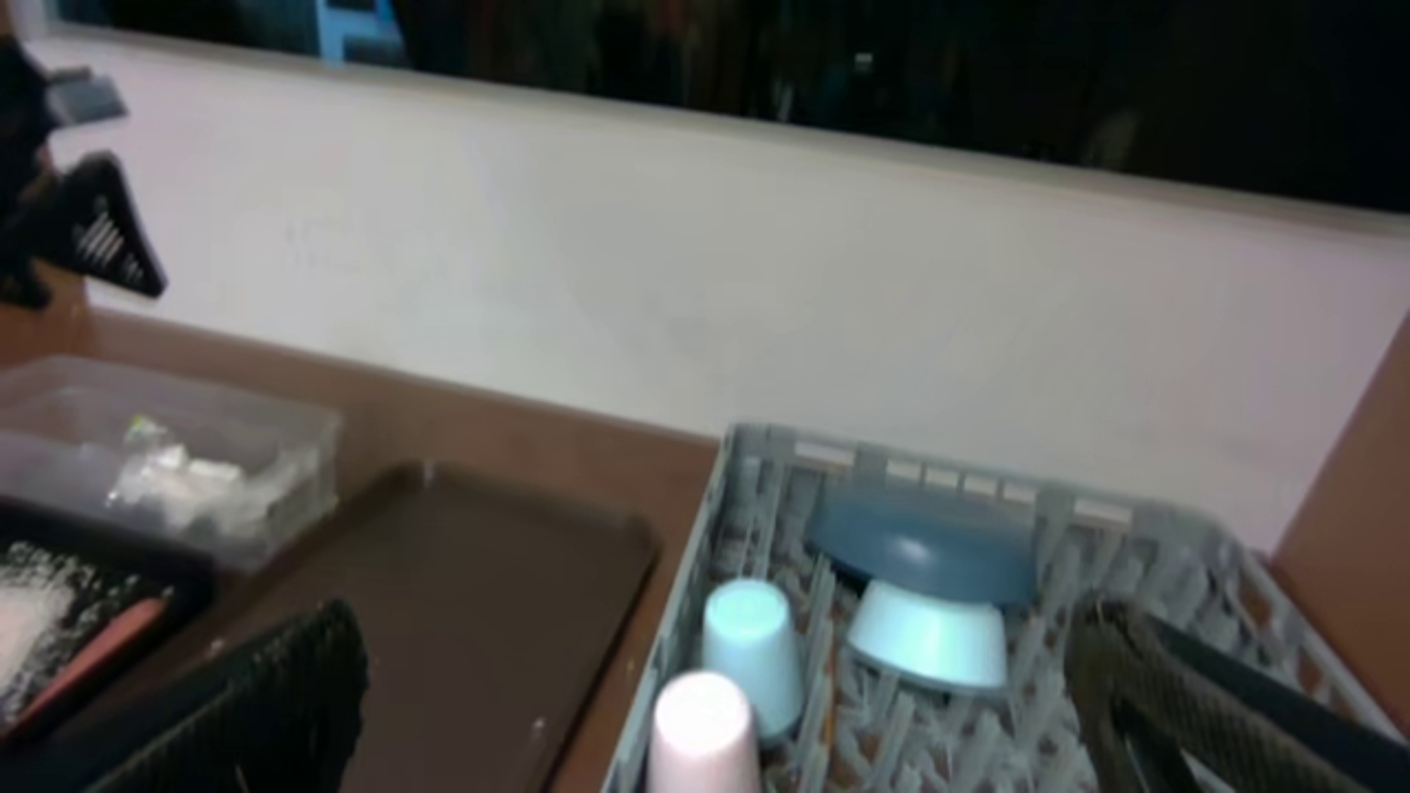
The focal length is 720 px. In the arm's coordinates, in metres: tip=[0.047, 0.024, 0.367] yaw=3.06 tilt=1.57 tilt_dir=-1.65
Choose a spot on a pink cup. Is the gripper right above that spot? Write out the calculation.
Pink cup: pixel (701, 758)
Spot straight below the gripper: below the image
Gap right in the image: about 0.024 m
Gap up in the image: about 0.197 m
Image right, in the arm's axes = (cos(yaw), sin(yaw)) = (cos(3.06), sin(3.06)) = (-0.997, 0.082)
Image up, in the arm's axes = (-sin(yaw), cos(yaw)) = (-0.082, -0.997)
Move = gap right * image right + gap up * image up = 0.024 * (-0.997, 0.082) + 0.197 * (-0.082, -0.997) = (-0.040, -0.194) m
New position = tip + move = (0.047, 0.024) + (-0.040, -0.194) = (0.007, -0.170) m
Length of the move = sqrt((-0.040)^2 + (-0.194)^2) = 0.198 m
Lined up (within 0.02 m)? 0.198 >= 0.02, so no
